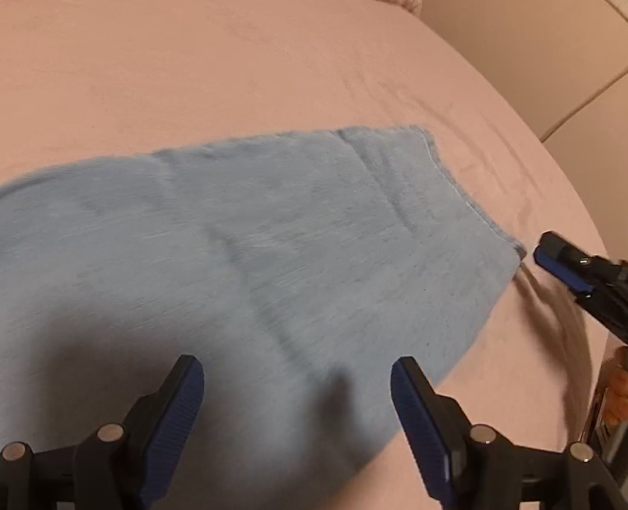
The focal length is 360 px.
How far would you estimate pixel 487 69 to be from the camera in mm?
843

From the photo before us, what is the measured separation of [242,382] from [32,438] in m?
0.084

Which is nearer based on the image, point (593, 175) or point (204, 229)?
point (204, 229)

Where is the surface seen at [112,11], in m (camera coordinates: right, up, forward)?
(-0.169, 0.213, 0.221)

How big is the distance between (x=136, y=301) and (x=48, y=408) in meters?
0.054

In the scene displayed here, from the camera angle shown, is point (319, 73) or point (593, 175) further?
point (593, 175)

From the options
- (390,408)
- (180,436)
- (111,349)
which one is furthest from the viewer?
(390,408)

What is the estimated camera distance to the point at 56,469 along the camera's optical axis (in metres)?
0.056

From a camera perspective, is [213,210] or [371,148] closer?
[213,210]

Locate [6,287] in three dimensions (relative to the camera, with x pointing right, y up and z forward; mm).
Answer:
(-117, -11, 100)

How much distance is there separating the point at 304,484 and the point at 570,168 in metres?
1.030

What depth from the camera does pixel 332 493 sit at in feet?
0.391

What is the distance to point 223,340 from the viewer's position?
5.28 inches

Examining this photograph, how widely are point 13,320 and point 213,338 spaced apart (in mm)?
81

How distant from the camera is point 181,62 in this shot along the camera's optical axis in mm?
216

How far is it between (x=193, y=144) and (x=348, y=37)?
29.2cm

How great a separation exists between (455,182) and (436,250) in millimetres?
94

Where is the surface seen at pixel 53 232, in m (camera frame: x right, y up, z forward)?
(-0.108, 0.011, 0.121)

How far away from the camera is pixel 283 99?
238 millimetres

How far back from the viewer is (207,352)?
0.422 feet

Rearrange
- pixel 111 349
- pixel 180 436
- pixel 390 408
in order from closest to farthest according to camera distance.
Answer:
pixel 180 436, pixel 111 349, pixel 390 408

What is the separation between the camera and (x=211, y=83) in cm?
21.6

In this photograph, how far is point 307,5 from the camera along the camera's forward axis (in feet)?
1.249
